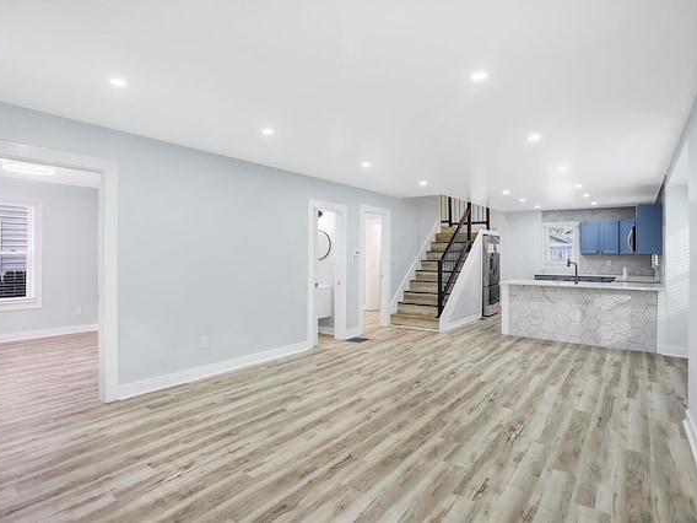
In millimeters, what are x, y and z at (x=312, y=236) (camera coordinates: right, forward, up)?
(-538, 5751, 369)

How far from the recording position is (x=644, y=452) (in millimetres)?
2837

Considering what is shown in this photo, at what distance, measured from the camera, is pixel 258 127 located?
11.6ft

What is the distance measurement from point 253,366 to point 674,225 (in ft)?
19.6

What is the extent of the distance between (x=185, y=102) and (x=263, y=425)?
8.54 feet

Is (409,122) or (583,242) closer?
(409,122)

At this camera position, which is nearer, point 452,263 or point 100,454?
point 100,454

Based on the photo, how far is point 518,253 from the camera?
10.2 m

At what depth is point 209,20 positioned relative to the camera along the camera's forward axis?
1.93 metres

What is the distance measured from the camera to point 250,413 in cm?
339

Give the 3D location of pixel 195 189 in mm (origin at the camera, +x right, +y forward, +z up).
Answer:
(-1683, 4268, 789)

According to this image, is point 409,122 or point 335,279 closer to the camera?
point 409,122

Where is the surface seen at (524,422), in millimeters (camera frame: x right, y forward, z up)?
(1449, 3297, -1332)

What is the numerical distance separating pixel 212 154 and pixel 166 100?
5.00ft

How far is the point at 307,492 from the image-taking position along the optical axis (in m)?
2.26

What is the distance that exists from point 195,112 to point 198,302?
2.05 metres

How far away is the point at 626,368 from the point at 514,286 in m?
2.21

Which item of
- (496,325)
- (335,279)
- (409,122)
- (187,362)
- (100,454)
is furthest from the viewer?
(496,325)

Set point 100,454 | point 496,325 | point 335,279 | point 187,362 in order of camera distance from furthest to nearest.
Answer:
point 496,325, point 335,279, point 187,362, point 100,454

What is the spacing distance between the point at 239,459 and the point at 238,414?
0.78 m

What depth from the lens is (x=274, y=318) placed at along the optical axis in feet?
17.1

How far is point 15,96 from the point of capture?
2.85 metres

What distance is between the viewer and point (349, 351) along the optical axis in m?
5.67
